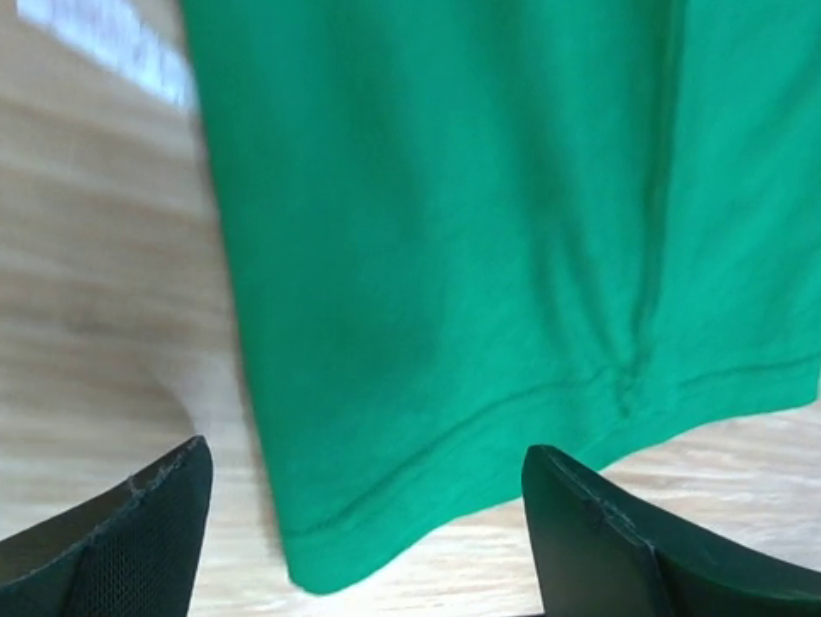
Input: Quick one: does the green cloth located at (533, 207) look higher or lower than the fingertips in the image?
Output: higher
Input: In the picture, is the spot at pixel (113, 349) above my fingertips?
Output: yes
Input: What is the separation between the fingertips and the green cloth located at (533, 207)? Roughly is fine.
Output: 8 cm
